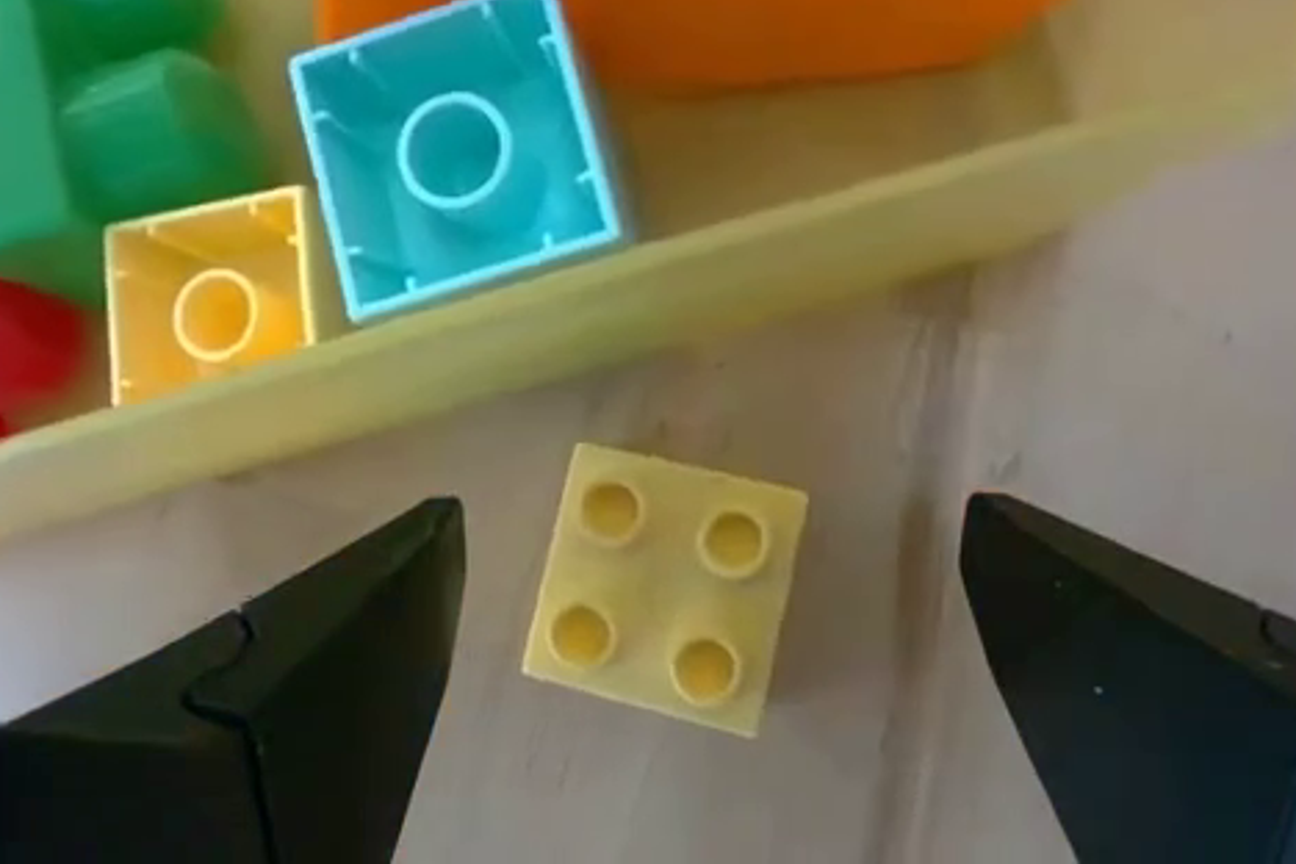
The small yellow four-stud block is how far from the camera? (Unit: millimetres) Number only.
Answer:
116
What width must the gripper clear to close on the small yellow four-stud block? (Unit: millimetres) Number only.
Answer:
32
